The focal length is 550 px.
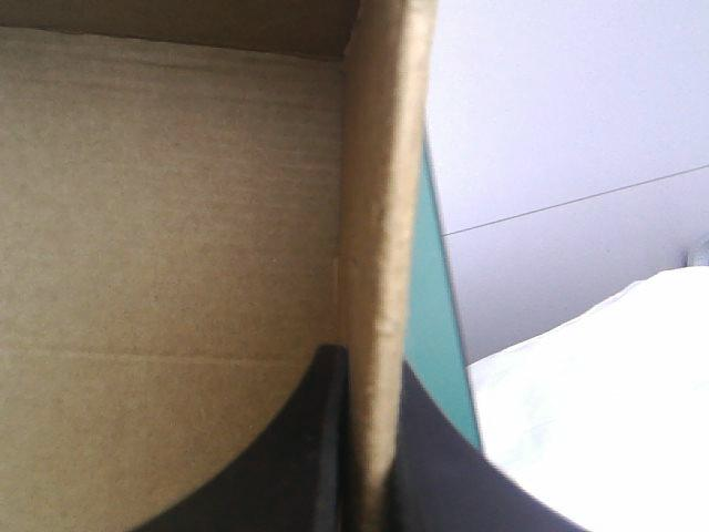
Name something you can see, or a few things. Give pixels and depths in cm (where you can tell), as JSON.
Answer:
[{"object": "tray floor", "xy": [167, 222], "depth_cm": 16.6}, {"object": "upright wall", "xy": [377, 188]}]

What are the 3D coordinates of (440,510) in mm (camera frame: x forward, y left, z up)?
(63, -10, -31)

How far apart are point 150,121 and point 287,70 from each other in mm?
44

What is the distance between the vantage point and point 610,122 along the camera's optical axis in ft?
1.187

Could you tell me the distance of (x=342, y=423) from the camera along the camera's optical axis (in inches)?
3.60

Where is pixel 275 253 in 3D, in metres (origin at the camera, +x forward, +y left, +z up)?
(0.166, 0.024, -0.004)

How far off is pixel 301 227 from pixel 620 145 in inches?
11.06

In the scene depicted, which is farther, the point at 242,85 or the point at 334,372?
the point at 242,85

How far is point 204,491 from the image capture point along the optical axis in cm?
6.7

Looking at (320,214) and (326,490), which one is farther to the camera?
(320,214)

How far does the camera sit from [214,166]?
0.166 metres

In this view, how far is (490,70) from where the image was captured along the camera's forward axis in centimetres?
34.0

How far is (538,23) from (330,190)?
0.253 meters

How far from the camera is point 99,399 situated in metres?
0.168

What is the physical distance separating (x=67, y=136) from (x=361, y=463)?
0.450 feet

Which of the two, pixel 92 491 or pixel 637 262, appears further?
pixel 637 262

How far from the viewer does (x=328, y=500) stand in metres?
0.066

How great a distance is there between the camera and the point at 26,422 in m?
0.169
